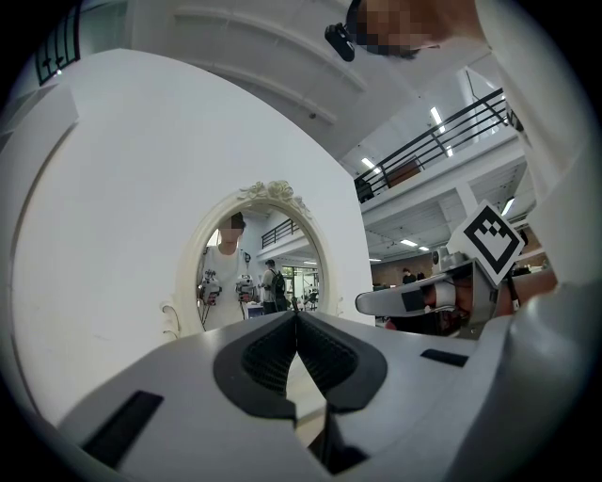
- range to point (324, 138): 4.21 m
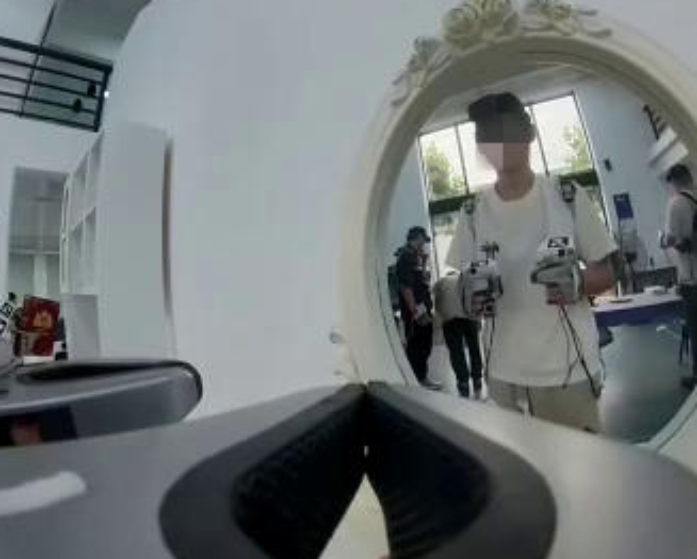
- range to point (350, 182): 0.48 m
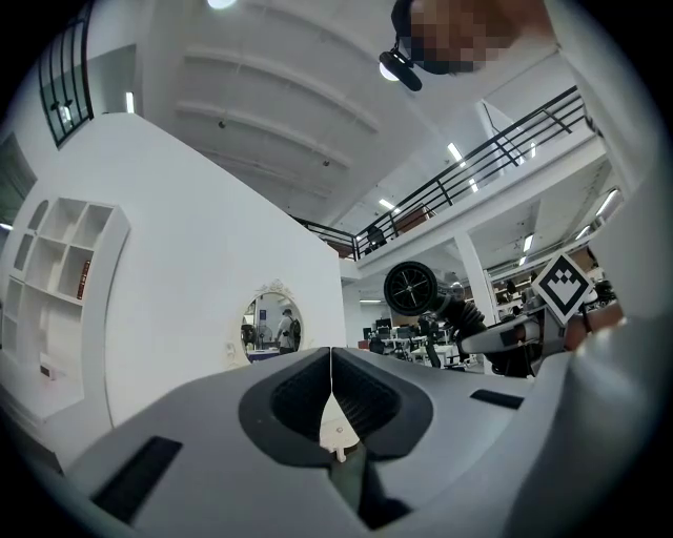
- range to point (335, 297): 1.51 m
